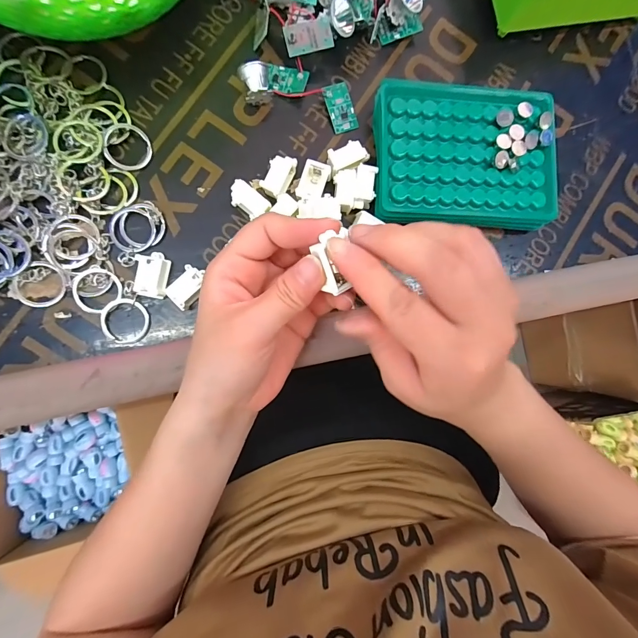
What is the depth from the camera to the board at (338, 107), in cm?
26.0
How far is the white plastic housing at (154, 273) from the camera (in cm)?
23.3
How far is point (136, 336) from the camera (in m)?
0.232
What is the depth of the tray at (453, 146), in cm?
25.8
